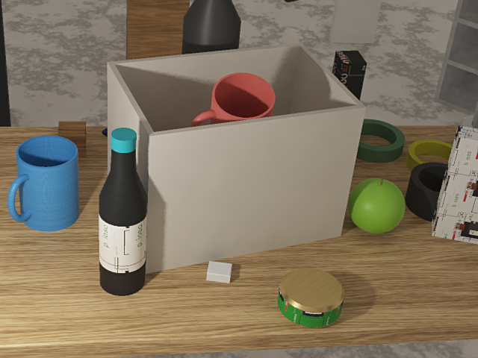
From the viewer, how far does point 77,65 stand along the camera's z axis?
3.105 m

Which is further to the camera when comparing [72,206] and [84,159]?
[84,159]

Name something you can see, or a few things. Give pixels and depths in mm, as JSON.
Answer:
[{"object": "block", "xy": [75, 134], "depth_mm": 1344}, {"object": "can", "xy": [311, 297], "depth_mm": 1088}]

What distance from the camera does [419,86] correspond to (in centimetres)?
319.7

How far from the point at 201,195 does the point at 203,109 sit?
0.206 m

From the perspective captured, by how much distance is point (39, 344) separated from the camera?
103.1cm

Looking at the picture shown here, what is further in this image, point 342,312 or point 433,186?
point 433,186

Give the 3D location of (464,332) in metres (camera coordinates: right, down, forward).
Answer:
(0.301, 0.204, 1.130)

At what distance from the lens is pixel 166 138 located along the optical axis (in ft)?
3.406

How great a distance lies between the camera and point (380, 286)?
117.1cm

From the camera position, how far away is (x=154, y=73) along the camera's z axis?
47.49 inches

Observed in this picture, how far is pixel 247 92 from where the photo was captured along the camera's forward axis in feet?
3.787

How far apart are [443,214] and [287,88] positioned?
30.3 cm

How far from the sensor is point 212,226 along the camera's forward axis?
114.9cm

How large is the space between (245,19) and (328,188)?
2.473m

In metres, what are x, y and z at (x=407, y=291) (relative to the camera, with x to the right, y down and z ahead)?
(0.231, 0.155, 1.167)

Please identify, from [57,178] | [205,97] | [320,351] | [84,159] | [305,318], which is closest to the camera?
[305,318]

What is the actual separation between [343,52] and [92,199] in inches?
17.96
